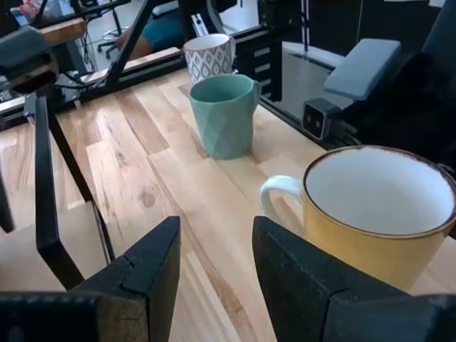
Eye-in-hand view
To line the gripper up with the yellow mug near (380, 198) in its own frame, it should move 13 centimetres right and 4 centimetres down.
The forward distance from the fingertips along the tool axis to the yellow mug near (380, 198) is 12 centimetres.
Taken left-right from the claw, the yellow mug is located 13 centimetres right.
